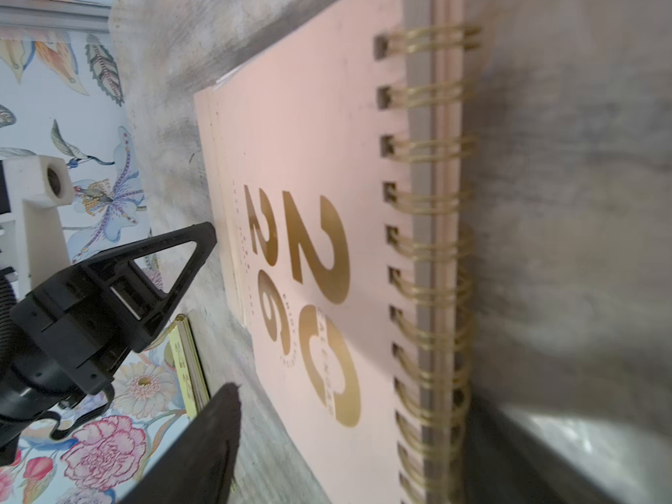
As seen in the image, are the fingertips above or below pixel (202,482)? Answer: above
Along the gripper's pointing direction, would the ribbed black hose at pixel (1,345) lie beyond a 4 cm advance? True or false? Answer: true
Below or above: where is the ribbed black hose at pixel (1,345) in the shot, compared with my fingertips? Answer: above
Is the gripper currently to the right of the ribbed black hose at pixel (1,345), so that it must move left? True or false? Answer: true
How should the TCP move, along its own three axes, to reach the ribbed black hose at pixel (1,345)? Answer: left by 20.1 cm, down by 5.9 cm, forward by 7.6 cm
